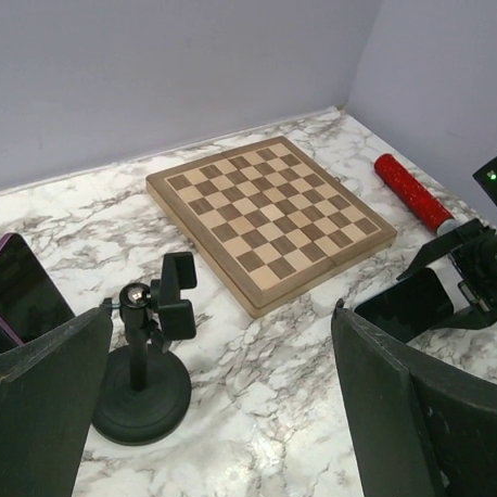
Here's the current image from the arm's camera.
**Question:** Would the purple phone at (18, 291) appear on the left or right if this photo were shown unmirrored?
**Answer:** left

**Question:** If each half of the frame held a separate inventory, which half's inventory, left or right, would contain the round-base phone stand at (143, 396)?
**Answer:** left

**Question:** If the round-base phone stand at (143, 396) must leave the photo by the nearest side, which way does it travel, right or left?
**Answer:** left

